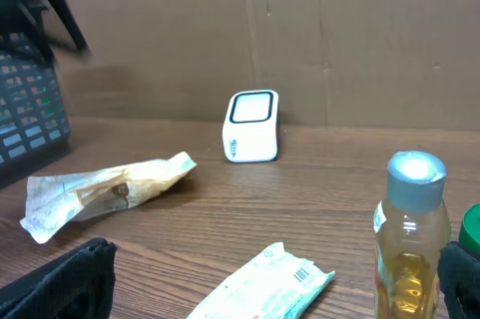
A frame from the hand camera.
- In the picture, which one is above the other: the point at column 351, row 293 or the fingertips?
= the fingertips
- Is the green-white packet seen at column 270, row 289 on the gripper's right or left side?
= left
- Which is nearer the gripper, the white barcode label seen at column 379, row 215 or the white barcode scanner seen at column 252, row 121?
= white barcode label
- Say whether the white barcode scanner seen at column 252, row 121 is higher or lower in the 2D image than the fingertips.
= higher
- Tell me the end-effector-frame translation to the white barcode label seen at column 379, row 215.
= 57 mm right, 52 mm down and 86 mm forward
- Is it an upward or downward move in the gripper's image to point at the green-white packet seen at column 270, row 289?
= down
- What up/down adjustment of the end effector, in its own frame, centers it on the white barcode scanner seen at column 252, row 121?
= 125 mm down
